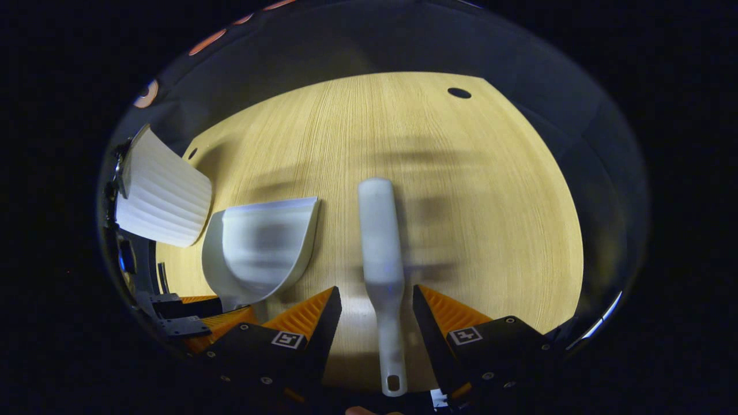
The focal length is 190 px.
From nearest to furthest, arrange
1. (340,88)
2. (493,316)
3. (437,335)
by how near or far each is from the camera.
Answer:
(437,335), (493,316), (340,88)

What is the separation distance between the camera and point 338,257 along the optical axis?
20.4cm

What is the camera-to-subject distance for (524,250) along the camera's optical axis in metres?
0.173

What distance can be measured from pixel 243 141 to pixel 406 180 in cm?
37.0

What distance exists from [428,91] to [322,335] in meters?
0.462

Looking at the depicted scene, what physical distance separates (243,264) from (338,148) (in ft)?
0.806

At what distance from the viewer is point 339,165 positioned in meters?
0.250

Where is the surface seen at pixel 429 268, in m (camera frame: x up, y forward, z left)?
(-0.070, 0.186, -0.065)

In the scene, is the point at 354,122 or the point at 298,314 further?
the point at 354,122

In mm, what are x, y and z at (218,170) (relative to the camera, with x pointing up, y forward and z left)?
(106, 298, 339)

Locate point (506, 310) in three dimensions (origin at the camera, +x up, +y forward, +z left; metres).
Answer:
(-0.139, 0.150, -0.170)

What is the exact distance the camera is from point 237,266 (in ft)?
0.696

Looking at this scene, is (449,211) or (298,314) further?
(449,211)

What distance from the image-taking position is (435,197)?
0.705 ft

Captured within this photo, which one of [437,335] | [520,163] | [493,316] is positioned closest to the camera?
[437,335]

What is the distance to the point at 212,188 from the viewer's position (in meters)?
0.281

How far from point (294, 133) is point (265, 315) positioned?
0.343 meters

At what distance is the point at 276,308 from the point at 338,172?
0.741ft

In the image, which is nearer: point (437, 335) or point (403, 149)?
point (437, 335)

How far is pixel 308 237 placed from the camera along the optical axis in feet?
0.676

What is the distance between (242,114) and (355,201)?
1.672 ft

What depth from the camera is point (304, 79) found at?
13.43 inches

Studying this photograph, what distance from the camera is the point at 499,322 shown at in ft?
0.214
